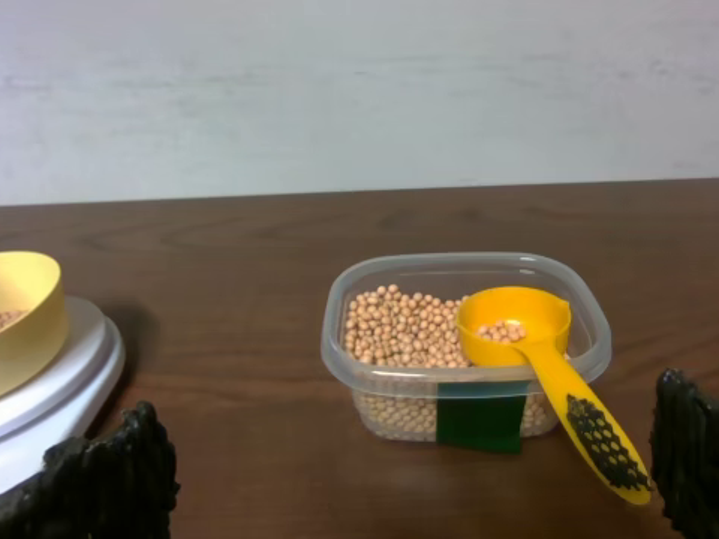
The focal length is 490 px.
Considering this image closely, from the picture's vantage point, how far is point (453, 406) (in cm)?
25.4

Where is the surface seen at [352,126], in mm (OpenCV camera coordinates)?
(-7, -170, 580)

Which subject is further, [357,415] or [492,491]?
[357,415]

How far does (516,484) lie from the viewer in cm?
26.3

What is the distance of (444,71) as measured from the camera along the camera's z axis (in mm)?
542

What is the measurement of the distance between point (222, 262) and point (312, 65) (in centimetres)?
24.3

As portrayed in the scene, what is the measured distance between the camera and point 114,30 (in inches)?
21.24

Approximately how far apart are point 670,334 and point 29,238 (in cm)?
64.2

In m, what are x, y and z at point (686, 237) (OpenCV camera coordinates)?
(0.335, -0.033, 0.470)

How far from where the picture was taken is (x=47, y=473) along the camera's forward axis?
2.99 inches

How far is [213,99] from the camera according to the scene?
1.875ft

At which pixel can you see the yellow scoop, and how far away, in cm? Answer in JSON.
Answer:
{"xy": [550, 373], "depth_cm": 22.3}

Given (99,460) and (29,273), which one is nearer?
(99,460)

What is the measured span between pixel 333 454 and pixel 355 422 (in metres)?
0.026

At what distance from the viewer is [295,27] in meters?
0.528

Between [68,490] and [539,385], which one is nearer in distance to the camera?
[68,490]

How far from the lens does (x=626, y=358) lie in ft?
1.100

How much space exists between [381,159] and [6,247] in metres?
0.424
